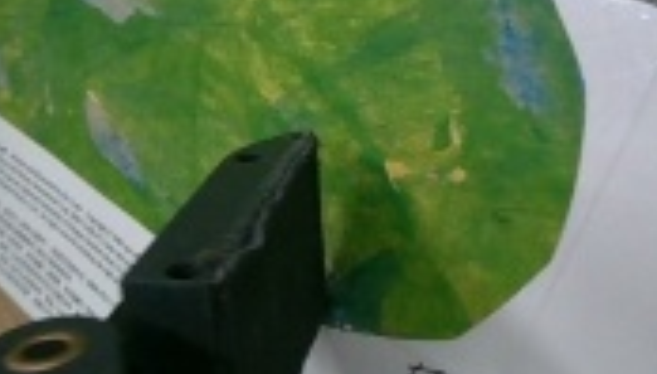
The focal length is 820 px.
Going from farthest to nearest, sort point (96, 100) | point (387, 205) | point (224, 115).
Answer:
1. point (96, 100)
2. point (224, 115)
3. point (387, 205)

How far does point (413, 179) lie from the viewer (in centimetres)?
8.8

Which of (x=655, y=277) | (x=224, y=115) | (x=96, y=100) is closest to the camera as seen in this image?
(x=655, y=277)

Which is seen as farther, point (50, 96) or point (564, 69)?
point (50, 96)

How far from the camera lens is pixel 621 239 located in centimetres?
7.3

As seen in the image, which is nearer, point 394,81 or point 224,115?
point 394,81

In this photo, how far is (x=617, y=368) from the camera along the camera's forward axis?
7.2 cm

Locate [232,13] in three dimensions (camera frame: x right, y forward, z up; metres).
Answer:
(-0.013, 0.120, 0.025)

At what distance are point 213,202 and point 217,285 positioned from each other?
15mm

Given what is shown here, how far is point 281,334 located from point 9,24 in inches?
3.76

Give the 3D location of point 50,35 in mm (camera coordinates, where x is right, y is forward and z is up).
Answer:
(-44, 145, 25)

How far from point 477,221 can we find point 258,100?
1.71 inches

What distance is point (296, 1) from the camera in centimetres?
11.3

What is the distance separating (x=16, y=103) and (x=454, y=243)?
0.094 m

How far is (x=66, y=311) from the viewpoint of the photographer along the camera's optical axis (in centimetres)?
13.2

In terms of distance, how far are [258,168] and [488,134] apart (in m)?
0.024

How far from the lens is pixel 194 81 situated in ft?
0.408

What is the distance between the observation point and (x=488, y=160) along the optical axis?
0.269 ft

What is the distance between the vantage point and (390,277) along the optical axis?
0.299ft

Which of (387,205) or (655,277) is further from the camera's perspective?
(387,205)

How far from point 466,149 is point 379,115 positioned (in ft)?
0.040

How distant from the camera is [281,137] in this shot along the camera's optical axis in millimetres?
92

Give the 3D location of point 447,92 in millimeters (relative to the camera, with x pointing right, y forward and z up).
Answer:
(13, 85, 10)
